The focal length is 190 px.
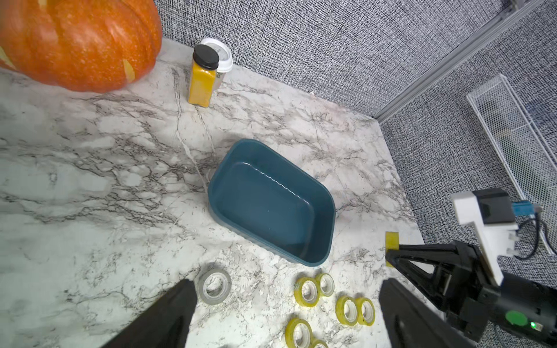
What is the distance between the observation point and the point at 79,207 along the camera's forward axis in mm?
258

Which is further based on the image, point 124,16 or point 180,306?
point 124,16

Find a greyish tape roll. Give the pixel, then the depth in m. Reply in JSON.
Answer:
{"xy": [215, 285], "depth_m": 0.304}

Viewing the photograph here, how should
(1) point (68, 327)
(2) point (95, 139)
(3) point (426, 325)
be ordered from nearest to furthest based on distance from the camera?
1. (3) point (426, 325)
2. (1) point (68, 327)
3. (2) point (95, 139)

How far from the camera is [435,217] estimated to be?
67.4cm

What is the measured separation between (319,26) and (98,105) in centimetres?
52.2

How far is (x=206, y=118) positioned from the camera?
410mm

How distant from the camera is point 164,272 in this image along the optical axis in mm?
278

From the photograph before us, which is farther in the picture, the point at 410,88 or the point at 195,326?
the point at 410,88

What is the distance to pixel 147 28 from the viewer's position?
0.305 m

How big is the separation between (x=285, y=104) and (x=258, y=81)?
9.5 cm

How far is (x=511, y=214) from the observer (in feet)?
0.650

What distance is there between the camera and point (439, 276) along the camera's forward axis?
9.21 inches

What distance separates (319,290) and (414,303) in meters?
0.339

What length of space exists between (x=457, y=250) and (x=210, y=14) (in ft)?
2.012

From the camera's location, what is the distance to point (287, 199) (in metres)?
0.432

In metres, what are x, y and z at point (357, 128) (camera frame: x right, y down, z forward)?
(0.271, -0.168, 0.718)

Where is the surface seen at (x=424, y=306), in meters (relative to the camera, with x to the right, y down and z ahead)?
(0.052, 0.045, 0.072)
